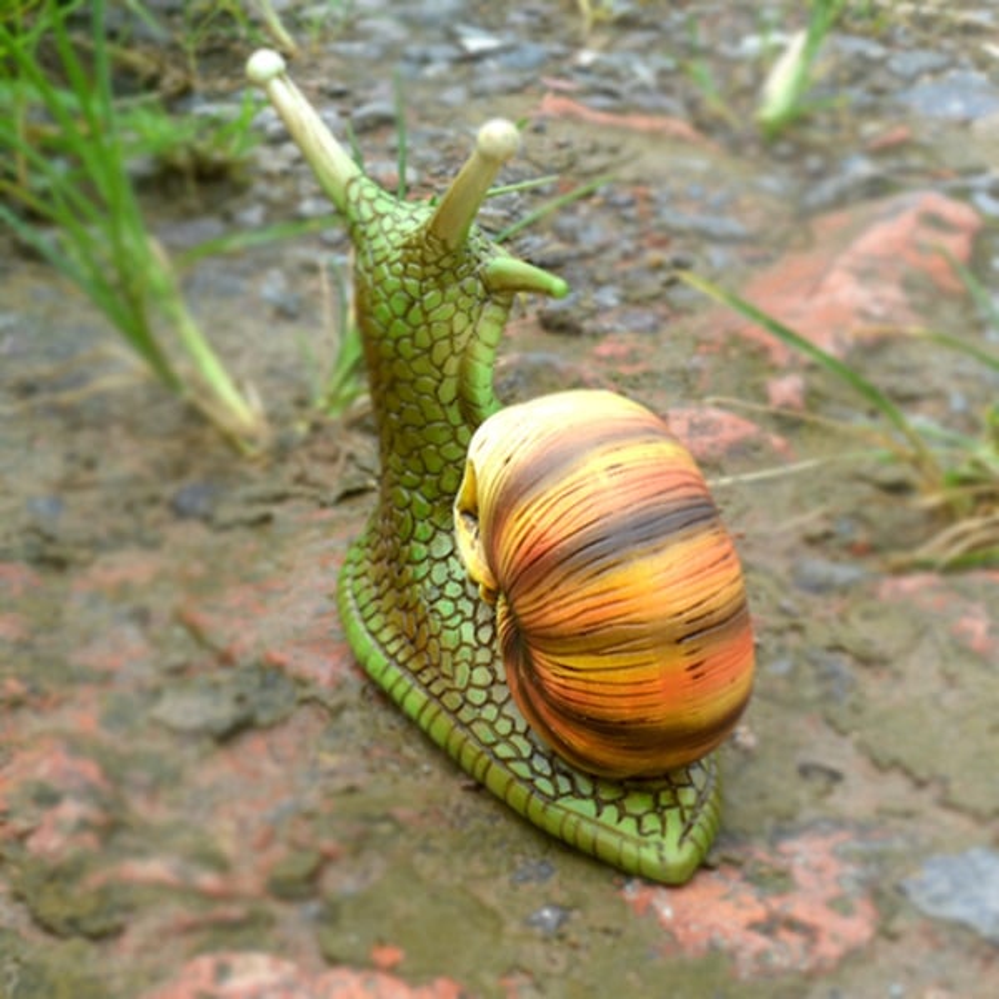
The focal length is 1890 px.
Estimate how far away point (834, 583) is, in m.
0.39
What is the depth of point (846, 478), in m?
0.41
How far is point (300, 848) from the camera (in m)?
0.32
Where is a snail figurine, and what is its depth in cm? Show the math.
Location: (528, 538)
Edge pixels: (268, 52), (675, 878)
Apparent size = √((675 − 268)² + (878 − 52)²) = 921 px
Real size ≈ 15.0 cm
Distance = focal length × real size ÷ apparent size = 1890 × 15.0 ÷ 921 = 30.8 cm
